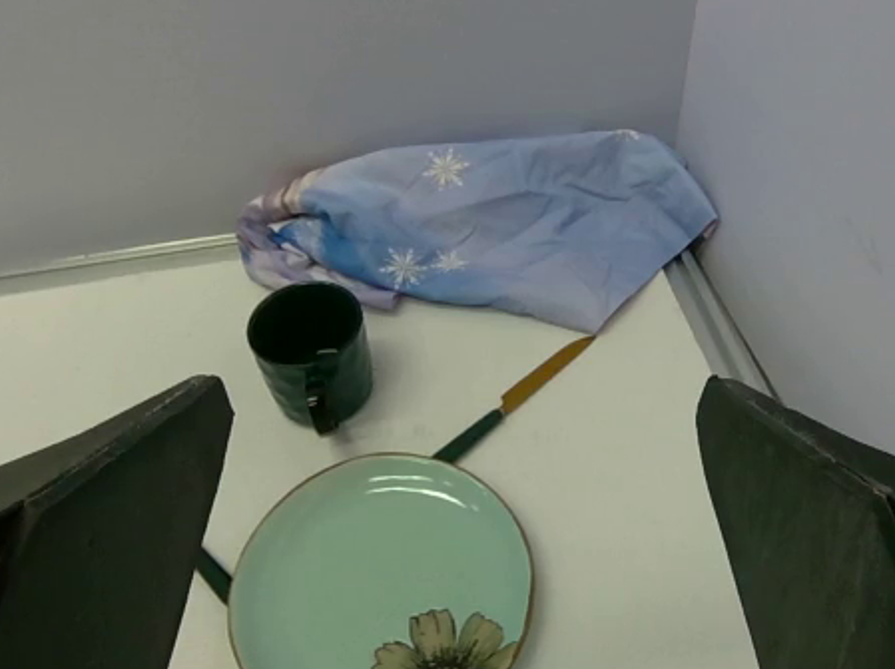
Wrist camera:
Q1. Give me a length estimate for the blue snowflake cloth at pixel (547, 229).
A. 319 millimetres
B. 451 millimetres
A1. B. 451 millimetres

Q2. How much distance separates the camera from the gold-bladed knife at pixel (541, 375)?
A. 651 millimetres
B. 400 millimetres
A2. A. 651 millimetres

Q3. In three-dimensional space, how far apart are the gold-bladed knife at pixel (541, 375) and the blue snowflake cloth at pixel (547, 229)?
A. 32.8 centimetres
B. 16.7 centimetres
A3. B. 16.7 centimetres

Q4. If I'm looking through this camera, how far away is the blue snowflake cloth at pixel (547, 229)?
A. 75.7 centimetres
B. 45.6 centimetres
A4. A. 75.7 centimetres

